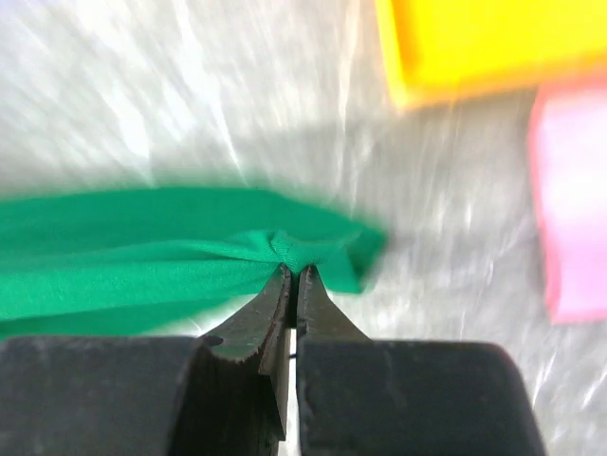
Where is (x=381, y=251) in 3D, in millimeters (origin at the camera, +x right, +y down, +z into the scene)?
(75, 26, 398)

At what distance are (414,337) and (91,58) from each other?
49.9 centimetres

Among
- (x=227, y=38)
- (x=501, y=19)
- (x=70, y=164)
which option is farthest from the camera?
(x=70, y=164)

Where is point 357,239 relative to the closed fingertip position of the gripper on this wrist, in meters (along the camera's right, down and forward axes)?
(0.054, -0.004, 0.247)

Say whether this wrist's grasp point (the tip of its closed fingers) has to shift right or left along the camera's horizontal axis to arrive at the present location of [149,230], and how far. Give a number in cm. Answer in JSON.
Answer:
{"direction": "left", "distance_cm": 18.2}

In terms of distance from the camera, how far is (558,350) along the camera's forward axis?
14.61 inches

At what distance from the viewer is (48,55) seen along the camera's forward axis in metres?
0.458

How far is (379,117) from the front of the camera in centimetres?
39.5

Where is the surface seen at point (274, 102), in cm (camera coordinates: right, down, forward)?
(-4.0, -13.8, 41.3)

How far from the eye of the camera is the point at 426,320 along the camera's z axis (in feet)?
1.283

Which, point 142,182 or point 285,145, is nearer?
point 285,145

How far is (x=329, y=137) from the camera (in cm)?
40.4

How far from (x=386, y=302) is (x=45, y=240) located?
0.404 m

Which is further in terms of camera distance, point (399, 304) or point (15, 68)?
point (15, 68)

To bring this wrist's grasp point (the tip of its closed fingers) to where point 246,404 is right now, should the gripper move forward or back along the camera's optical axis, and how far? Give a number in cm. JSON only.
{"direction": "back", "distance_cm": 9.4}

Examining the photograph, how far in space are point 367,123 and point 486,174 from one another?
0.133 metres

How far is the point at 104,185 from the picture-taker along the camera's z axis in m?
0.448

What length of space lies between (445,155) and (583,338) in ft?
0.750

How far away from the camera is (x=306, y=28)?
0.406m

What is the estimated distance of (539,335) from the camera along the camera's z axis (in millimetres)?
374

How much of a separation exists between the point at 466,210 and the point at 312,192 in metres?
0.162

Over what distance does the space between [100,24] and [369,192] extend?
383 mm

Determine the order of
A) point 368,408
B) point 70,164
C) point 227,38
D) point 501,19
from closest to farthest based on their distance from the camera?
point 368,408, point 501,19, point 227,38, point 70,164

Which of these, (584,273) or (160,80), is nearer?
(584,273)

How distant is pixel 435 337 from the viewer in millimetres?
390

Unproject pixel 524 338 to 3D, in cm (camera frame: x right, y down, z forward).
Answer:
(21.8, 11.4, 37.6)

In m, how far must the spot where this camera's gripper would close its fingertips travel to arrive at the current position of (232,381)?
0.102
